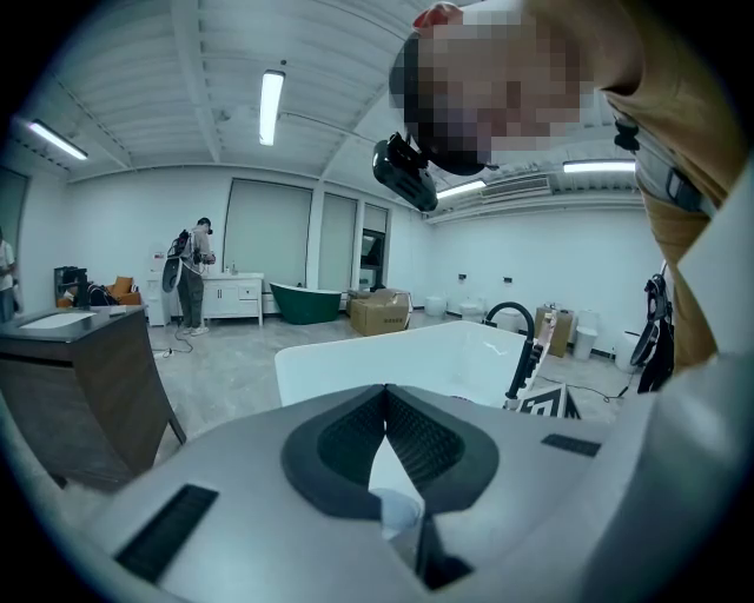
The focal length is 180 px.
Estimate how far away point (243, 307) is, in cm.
233.7
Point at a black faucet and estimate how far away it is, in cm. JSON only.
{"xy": [520, 377], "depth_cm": 48.1}
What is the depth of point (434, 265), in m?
4.79
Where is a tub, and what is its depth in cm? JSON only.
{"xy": [302, 306], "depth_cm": 268.8}
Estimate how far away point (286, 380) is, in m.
0.52
